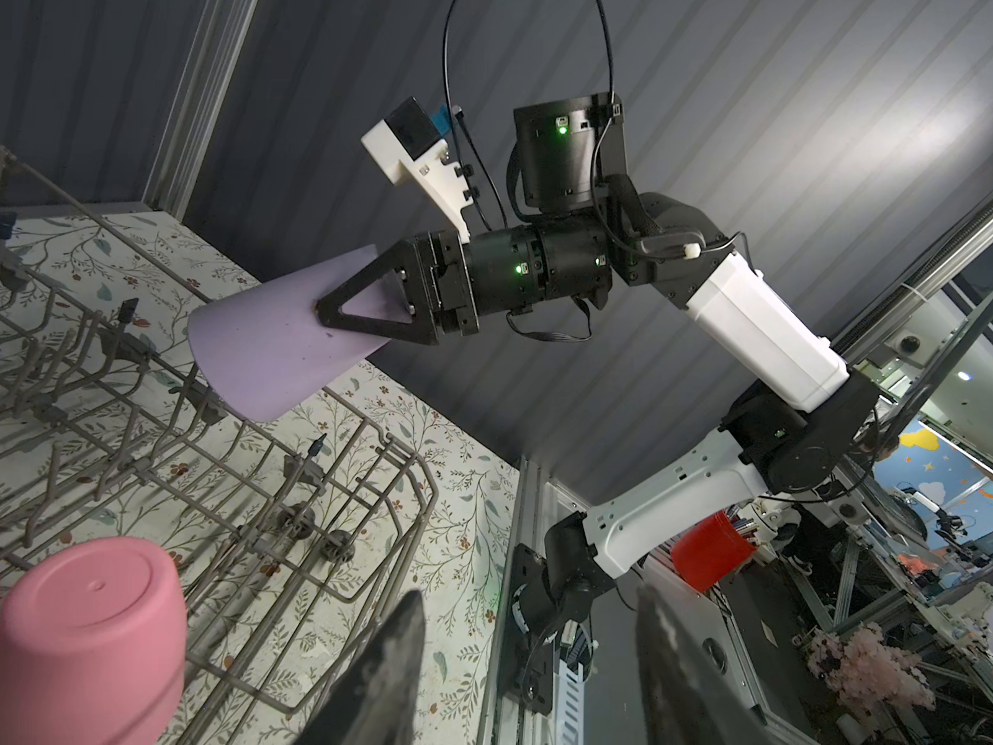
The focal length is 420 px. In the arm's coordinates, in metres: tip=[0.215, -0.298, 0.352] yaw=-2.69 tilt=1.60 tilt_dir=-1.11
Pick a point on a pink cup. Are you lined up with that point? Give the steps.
Pink cup: pixel (89, 640)
Going straight down, the gripper lands: below the image
Gap right in the image ~ -0.107 m
Gap up in the image ~ 0.061 m
Image right, in the arm's axes = (cos(yaw), sin(yaw)) = (cos(-2.69), sin(-2.69)) = (-0.900, -0.436)
Image up, in the arm's axes = (-sin(yaw), cos(yaw)) = (0.436, -0.900)
Move = gap right * image right + gap up * image up = -0.107 * (-0.900, -0.436) + 0.061 * (0.436, -0.900) = (0.123, -0.008) m
Goal = tip + move = (0.215, -0.298) + (0.123, -0.008) = (0.338, -0.306) m
Length of the move = sqrt(0.123**2 + (-0.008)**2) = 0.123 m
Lined up (within 0.02 m)? 0.123 >= 0.02, so no
